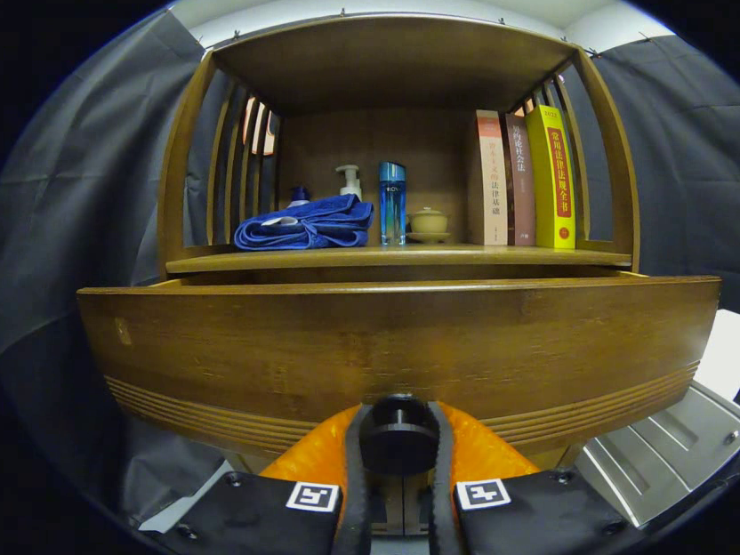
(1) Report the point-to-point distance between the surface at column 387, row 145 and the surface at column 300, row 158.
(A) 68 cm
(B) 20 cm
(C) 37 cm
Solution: (B)
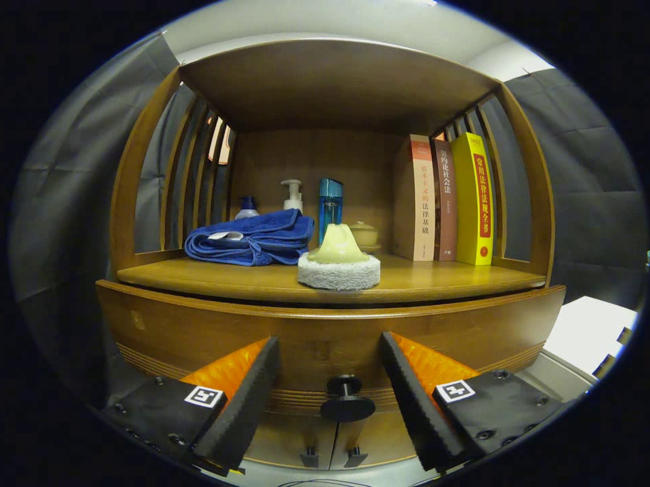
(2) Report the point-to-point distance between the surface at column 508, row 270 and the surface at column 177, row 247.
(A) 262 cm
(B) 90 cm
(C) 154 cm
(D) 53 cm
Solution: (D)
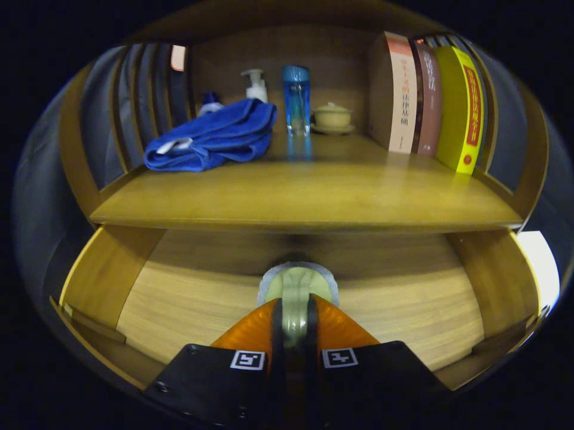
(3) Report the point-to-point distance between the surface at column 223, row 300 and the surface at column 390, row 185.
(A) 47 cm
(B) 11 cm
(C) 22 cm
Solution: (C)
